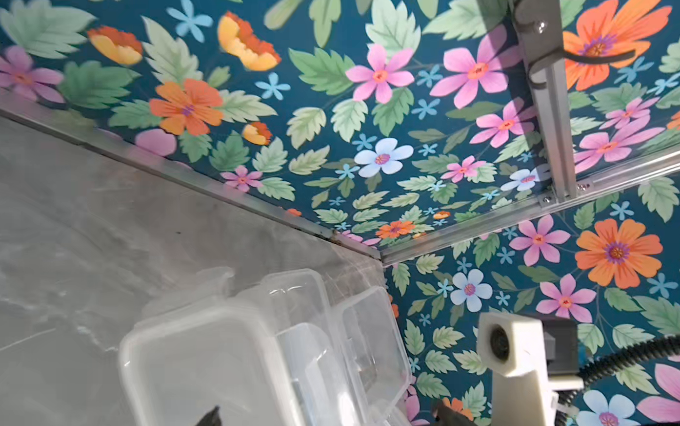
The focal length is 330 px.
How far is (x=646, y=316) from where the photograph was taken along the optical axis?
55.3 cm

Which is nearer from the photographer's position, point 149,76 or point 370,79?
point 149,76

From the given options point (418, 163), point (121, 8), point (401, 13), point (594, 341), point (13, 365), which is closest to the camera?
point (13, 365)

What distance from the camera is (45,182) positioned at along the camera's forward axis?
0.964 feet

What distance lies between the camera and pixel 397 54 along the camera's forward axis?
35.4cm

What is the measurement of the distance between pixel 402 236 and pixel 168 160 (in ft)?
1.712

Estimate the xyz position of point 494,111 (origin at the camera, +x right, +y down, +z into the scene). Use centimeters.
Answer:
(20.6, -12.4, 45.1)

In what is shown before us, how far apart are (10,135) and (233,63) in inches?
7.88

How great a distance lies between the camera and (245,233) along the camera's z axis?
46.6cm

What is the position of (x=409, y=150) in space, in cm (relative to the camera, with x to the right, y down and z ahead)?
(10.1, -8.4, 49.4)

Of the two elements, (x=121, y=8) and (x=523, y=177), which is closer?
(x=121, y=8)

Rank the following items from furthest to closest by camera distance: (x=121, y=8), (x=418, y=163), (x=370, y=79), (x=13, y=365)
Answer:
(x=418, y=163), (x=370, y=79), (x=121, y=8), (x=13, y=365)

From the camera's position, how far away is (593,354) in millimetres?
578

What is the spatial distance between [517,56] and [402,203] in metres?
0.305

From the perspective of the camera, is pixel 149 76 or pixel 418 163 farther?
pixel 418 163

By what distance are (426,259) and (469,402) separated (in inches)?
12.14

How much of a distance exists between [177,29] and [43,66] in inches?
4.94

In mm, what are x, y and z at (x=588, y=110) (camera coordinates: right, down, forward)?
(336, -128, 458)

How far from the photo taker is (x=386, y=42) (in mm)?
340

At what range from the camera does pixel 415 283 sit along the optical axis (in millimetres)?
806

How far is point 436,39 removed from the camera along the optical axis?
345 mm

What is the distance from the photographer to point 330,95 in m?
0.385

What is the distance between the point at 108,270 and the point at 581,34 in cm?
52.3
